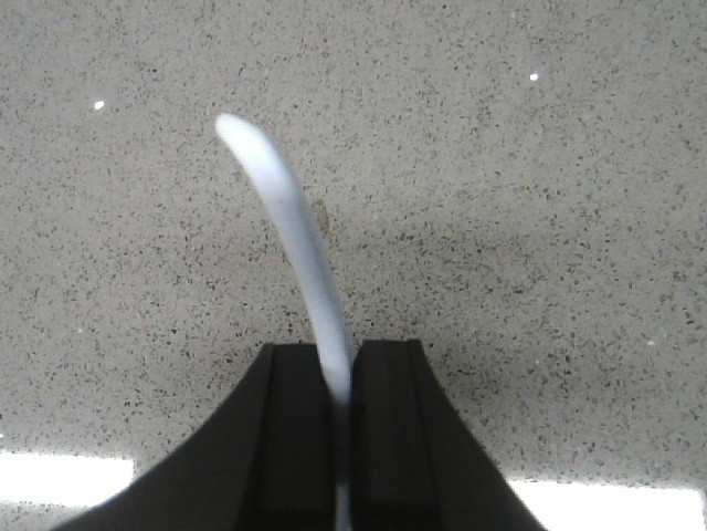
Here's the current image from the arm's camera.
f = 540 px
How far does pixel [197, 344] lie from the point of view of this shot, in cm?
31.4 centimetres

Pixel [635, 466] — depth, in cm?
25.7 centimetres

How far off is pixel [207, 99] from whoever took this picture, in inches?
14.0 inches

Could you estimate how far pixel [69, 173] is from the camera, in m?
0.361 metres

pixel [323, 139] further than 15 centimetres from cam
yes

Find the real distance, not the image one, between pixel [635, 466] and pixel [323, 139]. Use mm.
235 millimetres

